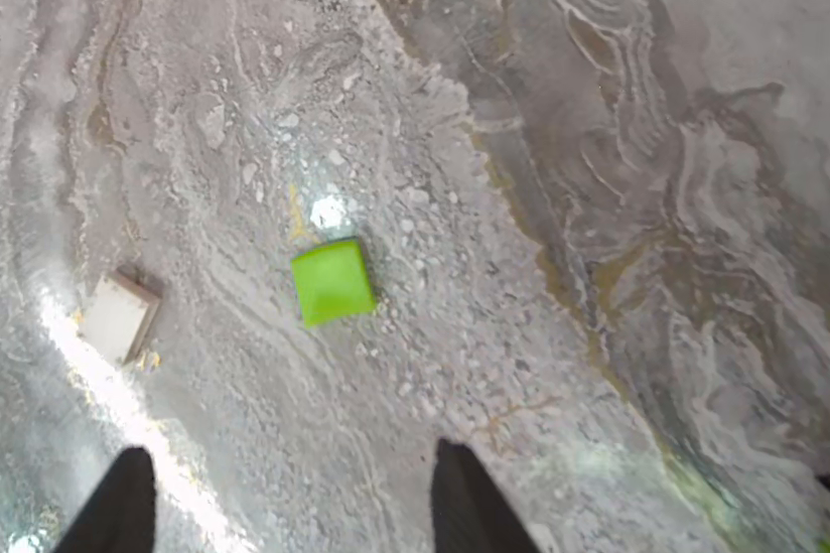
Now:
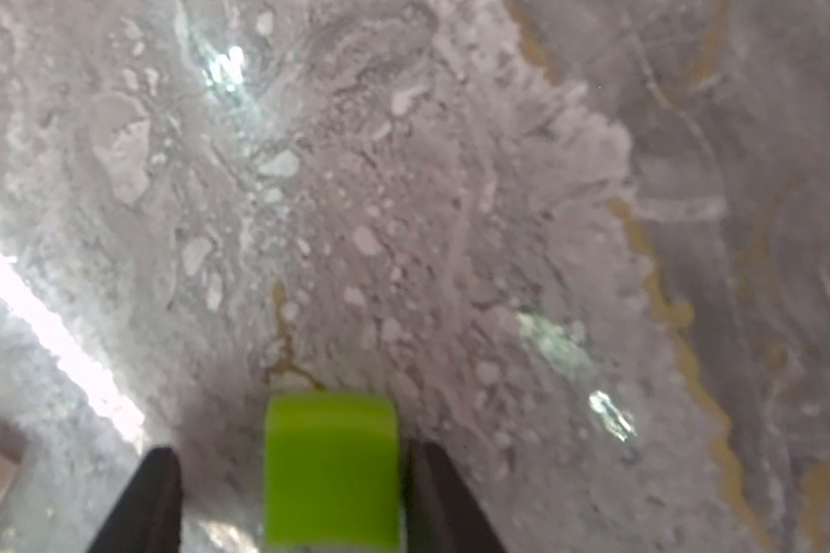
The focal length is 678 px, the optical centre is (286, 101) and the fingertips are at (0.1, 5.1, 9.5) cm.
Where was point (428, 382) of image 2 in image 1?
[375, 233]
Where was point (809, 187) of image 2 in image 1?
[567, 106]
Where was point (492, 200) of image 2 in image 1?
[399, 129]
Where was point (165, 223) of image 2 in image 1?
[233, 157]
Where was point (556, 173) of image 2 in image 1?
[431, 112]
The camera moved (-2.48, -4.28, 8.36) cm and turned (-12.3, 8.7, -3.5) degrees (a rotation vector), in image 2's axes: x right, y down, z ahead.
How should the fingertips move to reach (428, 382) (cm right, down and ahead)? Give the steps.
In image 1: (375, 233)
Lens distortion: small
With the camera's turn undone = (375, 233) rotated by (12.3, -8.7, 3.5) degrees = (267, 87)
Parallax in y = 87 − 382 = -295 px
Pixels from centre = 87 − 101 = -14 px
Depth = (focal length × move down − pixels from centre × move ahead) ÷ parallax = (678 × (-4.28) − (-14) × 8.36) ÷ (-295) = (-2901.84 − (-117.04)) ÷ (-295) = -2784.8 ÷ (-295) = 9.4 cm
Right of the camera ≈ 2.0 cm
Down from the camera ≈ 3.6 cm
Offset = (right, down, depth) − fingertips = (2.0, 3.6, 9.4) − (0.1, 5.1, 9.5) = (1.9, -1.5, -0.1) cm
Is that point where the fingertips would close? maybe
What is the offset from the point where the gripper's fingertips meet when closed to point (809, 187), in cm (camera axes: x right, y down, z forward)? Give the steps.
In image 1: (567, 106)
Lens distortion: small
With the camera's turn undone = (567, 106) rotated by (12.3, -8.7, 3.5) degrees = (460, -25)
Parallax in x = 460 − 809 = -349 px
Pixels from centre = 460 − 286 = 174 px
Depth = (focal length × move right − pixels from centre × move ahead) ÷ parallax = (678 × (-2.48) − 174 × 8.36) ÷ (-349) = (-1681.44 − 1454.64) ÷ (-349) = -3136.08 ÷ (-349) = 9.0 cm
Right of the camera = (x − centre x) × depth ÷ focal length = (809 − 286) × 9.0 ÷ 678 = 6.9 cm
Down from the camera = (y − centre y) × depth ÷ focal length = (187 − 101) × 9.0 ÷ 678 = 1.1 cm
Offset = (right, down, depth) − fingertips = (6.9, 1.1, 9.0) − (0.1, 5.1, 9.5) = (6.8, -4.0, -0.5) cm
Is that point where the fingertips would close? no
